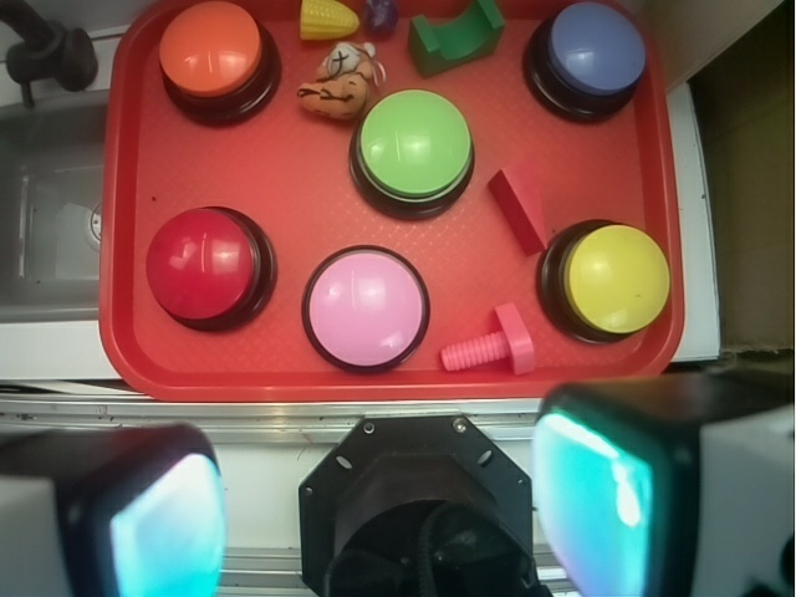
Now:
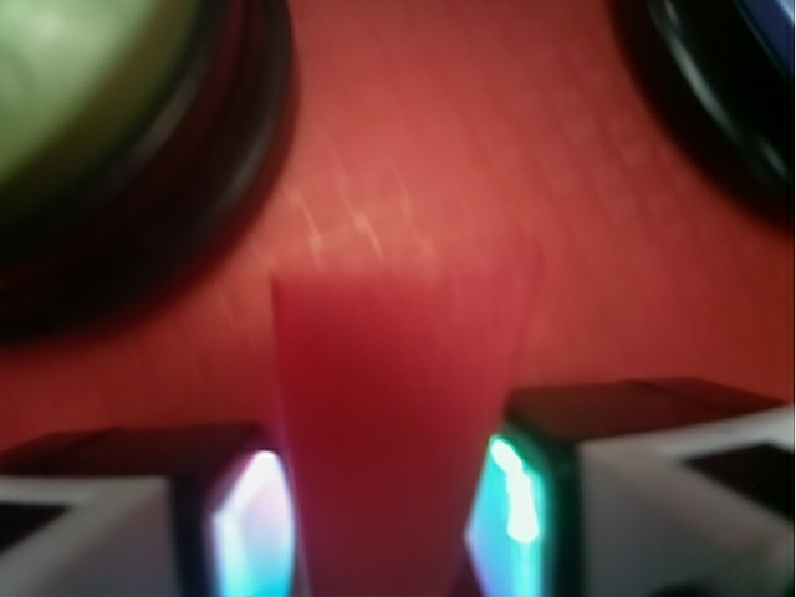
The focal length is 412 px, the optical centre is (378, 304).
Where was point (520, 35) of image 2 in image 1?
[513, 104]
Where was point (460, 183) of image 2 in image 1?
[514, 147]
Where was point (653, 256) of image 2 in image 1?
[568, 145]
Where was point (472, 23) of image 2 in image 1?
[501, 107]
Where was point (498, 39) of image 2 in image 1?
[509, 108]
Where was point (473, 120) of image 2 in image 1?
[511, 131]
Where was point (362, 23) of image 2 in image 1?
[477, 120]
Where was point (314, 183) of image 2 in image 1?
[483, 161]
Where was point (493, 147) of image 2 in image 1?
[518, 136]
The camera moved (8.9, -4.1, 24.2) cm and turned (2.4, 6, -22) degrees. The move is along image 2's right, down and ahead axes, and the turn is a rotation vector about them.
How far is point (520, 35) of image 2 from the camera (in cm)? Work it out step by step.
Same point in image 1: (513, 104)
Lens distortion: too large to triangulate
Estimated depth ≈ 7.8 cm
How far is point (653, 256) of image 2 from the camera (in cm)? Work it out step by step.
Same point in image 1: (568, 145)
Lens distortion: too large to triangulate
Estimated depth ≈ 7.9 cm
